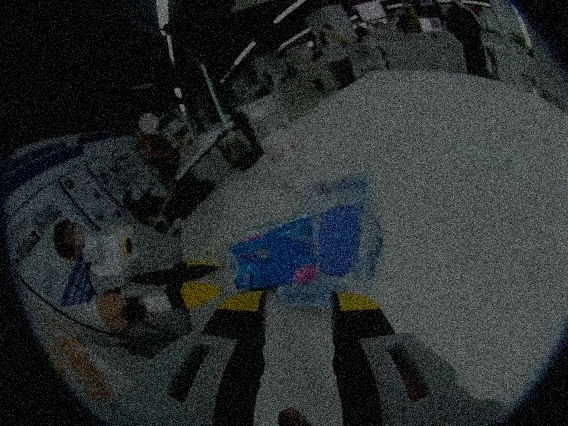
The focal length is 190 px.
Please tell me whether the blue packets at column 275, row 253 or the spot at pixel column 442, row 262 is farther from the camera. My answer is the blue packets at column 275, row 253.
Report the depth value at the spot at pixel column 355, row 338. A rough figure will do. Close to 64 mm.
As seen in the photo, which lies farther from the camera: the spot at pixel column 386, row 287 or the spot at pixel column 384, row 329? I'd go with the spot at pixel column 386, row 287.
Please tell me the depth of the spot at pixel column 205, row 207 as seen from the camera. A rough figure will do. 574 mm from the camera.
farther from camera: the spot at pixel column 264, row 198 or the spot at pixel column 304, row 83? The spot at pixel column 304, row 83 is the farther one.
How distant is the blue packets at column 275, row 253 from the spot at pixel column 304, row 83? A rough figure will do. Approximately 4386 mm.
